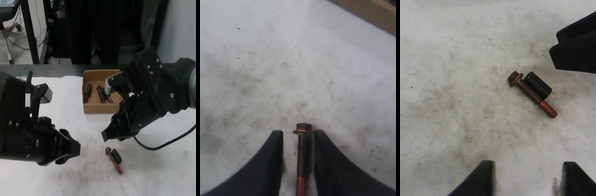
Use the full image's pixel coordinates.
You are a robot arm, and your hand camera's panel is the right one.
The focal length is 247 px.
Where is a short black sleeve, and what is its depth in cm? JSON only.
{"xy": [537, 84], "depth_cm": 28.7}
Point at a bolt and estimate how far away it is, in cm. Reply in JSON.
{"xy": [532, 94], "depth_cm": 28.6}
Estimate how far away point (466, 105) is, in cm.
25.4
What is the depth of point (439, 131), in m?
0.234
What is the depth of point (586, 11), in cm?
39.1
